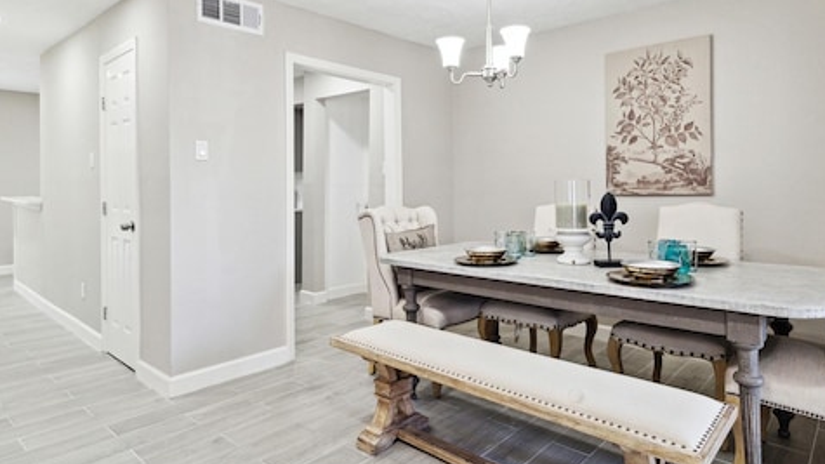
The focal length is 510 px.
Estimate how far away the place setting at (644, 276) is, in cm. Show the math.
Opposite edges: (606, 273), (692, 276)
Physical size ≈ 32.5 cm
Size in the image = √((692 − 606)² + (276 − 273)²) = 86 px
Distance from the camera = focal length × physical size / size in the image = 510 × 32.5 / 86 = 192.7 cm
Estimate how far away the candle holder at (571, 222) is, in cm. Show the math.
Opposite edges: (571, 178), (574, 265)
Physical size ≈ 41.1 cm
Size in the image = √((574 − 571)² + (265 − 178)²) = 87 px
Distance from the camera = focal length × physical size / size in the image = 510 × 41.1 / 87 = 240.9 cm
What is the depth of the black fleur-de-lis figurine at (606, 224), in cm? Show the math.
Opposite edges: (608, 191), (608, 267)
Physical size ≈ 34.4 cm
Size in the image = 267 − 191 = 76 px
Distance from the camera = focal length × physical size / size in the image = 510 × 34.4 / 76 = 230.8 cm
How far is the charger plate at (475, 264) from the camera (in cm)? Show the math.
Opposite edges: (454, 260), (517, 263)
Physical size ≈ 31.1 cm
Size in the image = √((517 − 454)² + (263 − 260)²) = 63 px
Distance from the camera = focal length × physical size / size in the image = 510 × 31.1 / 63 = 251.8 cm
